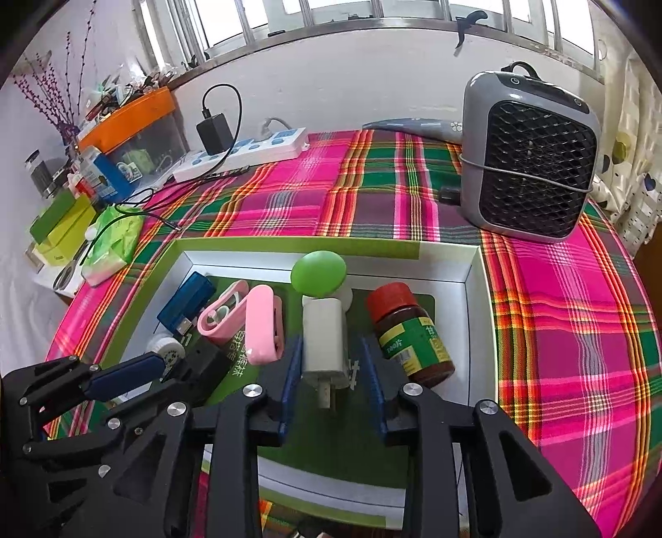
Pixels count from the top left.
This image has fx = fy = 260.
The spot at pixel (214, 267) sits 0.21 m from the camera.
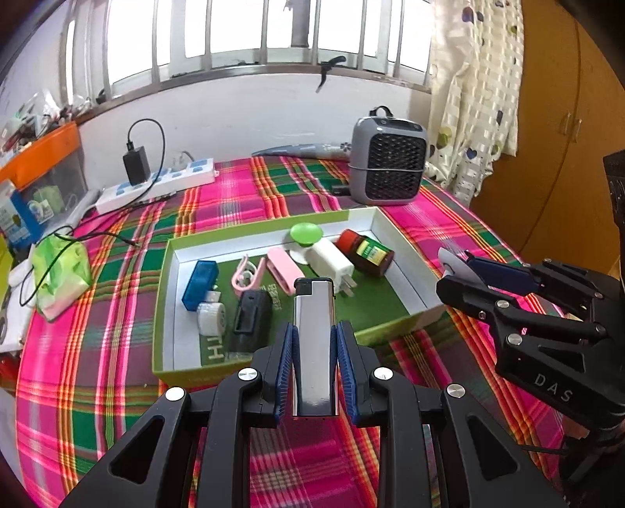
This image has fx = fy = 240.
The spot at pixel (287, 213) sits 0.32 m from the camera.
